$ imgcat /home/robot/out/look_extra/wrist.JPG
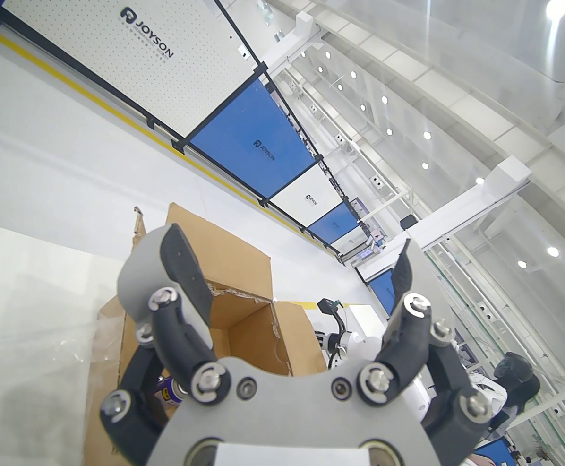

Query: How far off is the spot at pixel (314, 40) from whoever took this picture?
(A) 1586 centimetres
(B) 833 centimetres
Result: (B) 833 centimetres
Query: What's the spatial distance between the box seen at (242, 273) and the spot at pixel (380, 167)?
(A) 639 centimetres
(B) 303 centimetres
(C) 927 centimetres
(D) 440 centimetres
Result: (C) 927 centimetres
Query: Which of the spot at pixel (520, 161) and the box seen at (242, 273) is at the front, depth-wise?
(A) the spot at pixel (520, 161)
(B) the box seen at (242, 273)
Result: (B) the box seen at (242, 273)
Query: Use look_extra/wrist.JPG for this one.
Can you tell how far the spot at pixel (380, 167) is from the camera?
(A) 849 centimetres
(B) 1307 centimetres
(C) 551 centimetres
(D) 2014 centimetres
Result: (A) 849 centimetres
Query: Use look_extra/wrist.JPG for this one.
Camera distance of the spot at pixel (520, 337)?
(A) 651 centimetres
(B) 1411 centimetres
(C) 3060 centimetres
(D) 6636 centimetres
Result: (A) 651 centimetres
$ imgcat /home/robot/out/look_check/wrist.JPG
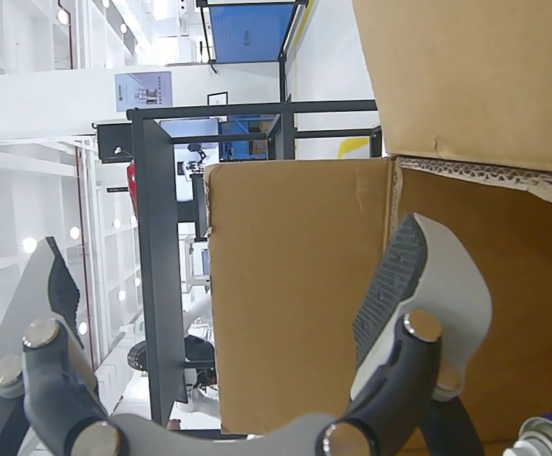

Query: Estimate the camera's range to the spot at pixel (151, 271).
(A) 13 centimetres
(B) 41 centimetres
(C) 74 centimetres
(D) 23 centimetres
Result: (C) 74 centimetres
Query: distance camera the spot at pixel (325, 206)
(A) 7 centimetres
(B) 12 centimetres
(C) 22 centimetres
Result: (C) 22 centimetres
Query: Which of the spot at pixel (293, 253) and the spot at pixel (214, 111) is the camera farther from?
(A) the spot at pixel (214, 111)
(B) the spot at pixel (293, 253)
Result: (A) the spot at pixel (214, 111)
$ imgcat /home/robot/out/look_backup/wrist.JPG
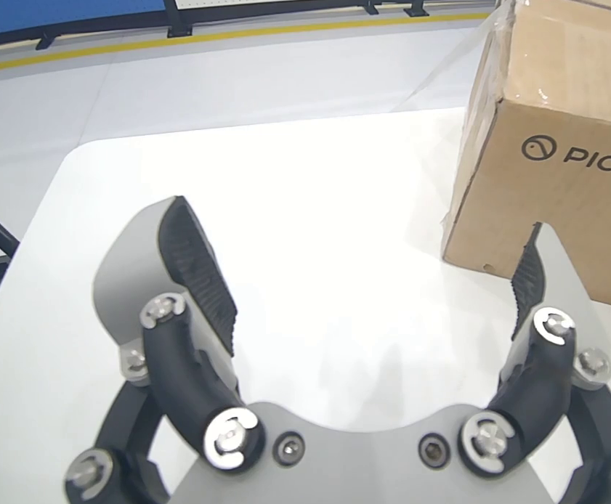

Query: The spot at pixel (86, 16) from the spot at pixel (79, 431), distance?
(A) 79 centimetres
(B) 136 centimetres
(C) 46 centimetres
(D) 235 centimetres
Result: (D) 235 centimetres
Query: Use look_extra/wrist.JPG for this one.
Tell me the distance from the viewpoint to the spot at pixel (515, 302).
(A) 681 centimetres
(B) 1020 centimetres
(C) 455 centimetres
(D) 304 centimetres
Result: (A) 681 centimetres
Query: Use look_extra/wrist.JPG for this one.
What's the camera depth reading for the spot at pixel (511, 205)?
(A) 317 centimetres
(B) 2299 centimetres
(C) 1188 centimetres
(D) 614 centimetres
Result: (D) 614 centimetres
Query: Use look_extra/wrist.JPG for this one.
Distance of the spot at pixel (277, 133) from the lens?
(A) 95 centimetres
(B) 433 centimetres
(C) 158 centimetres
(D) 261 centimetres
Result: (D) 261 centimetres
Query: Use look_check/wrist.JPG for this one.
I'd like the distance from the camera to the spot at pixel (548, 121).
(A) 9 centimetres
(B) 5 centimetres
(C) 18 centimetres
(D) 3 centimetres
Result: (A) 9 centimetres
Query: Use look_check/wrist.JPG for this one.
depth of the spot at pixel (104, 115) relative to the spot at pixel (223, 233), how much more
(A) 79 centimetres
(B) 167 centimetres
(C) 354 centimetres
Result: (C) 354 centimetres
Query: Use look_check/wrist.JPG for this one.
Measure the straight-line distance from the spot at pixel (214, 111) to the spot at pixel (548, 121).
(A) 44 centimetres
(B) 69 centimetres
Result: (B) 69 centimetres
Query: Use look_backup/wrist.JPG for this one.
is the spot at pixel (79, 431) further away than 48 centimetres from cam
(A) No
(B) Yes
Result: (A) No
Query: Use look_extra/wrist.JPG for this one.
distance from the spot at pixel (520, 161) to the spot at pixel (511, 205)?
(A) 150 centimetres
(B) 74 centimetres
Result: (A) 150 centimetres
